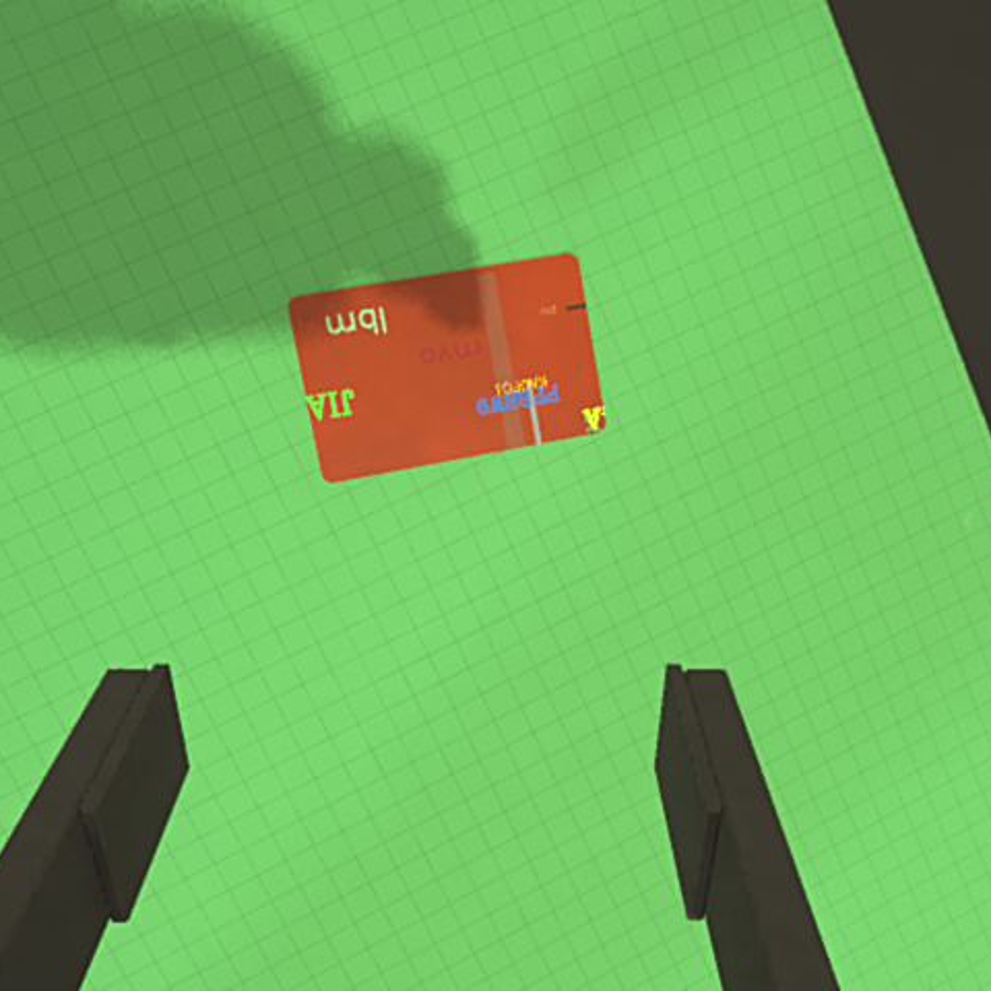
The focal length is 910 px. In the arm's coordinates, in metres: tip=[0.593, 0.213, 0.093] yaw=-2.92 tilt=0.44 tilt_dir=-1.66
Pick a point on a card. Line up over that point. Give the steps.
Card: at (446, 366)
Where the gripper would land: (388, 575)
Offset right in the picture ~ 0.017 m
Offset up in the picture ~ 0.061 m
Picture right, in the arm's axes = (cos(yaw), sin(yaw)) = (cos(-2.92), sin(-2.92)) = (-0.976, -0.220)
Picture up, in the arm's axes = (-sin(yaw), cos(yaw)) = (0.220, -0.976)
Move = offset right * picture right + offset up * picture up = 0.017 * (-0.976, -0.220) + 0.061 * (0.220, -0.976) = (-0.003, -0.063) m
New position = tip + move = (0.593, 0.213) + (-0.003, -0.063) = (0.590, 0.150) m
Distance to move = sqrt((-0.003)**2 + (-0.063)**2) = 0.063 m
Lined up already (within 0.02 m)? 0.063 >= 0.02, so no
